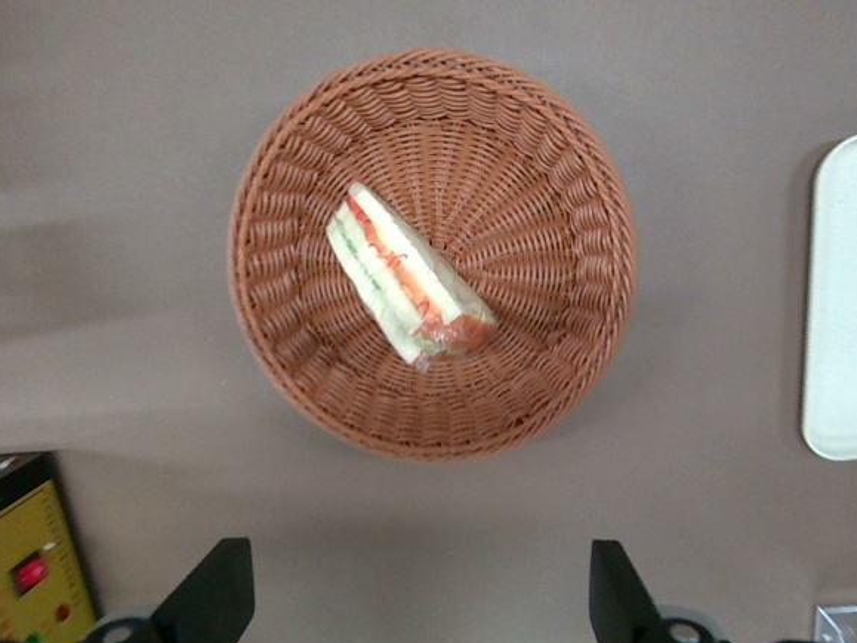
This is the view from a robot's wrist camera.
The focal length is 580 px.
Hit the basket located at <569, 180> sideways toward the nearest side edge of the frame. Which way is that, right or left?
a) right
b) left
a
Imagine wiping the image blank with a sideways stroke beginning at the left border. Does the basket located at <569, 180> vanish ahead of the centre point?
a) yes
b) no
b
